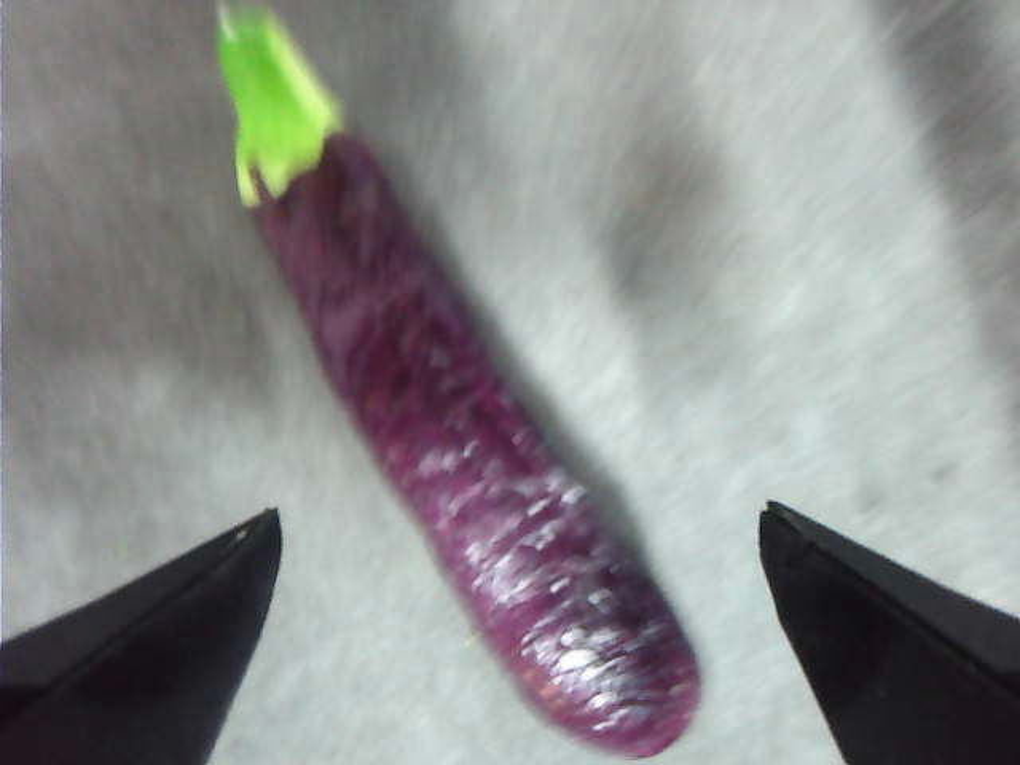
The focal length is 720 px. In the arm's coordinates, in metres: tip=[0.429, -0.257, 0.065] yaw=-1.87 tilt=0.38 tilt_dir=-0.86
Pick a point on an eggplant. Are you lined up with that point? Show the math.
Eggplant: at (477, 480)
Where the gripper would land: (503, 509)
Error right in the image ≈ -0.005 m
Error up in the image ≈ 0.006 m
Image right, in the arm's axes = (cos(yaw), sin(yaw)) = (cos(-1.87), sin(-1.87)) = (-0.295, -0.956)
Image up, in the arm's axes = (-sin(yaw), cos(yaw)) = (0.956, -0.295)
Move = error right × image right + error up × image up = -0.005 × (-0.295, -0.956) + 0.006 × (0.956, -0.295) = (0.007, 0.003) m
Target = tip + move = (0.429, -0.257) + (0.007, 0.003) = (0.436, -0.254) m
Distance to move = √(0.007² + 0.003²) = 0.008 m
Lined up (within 0.02 m)? 0.008 < 0.02, so yes
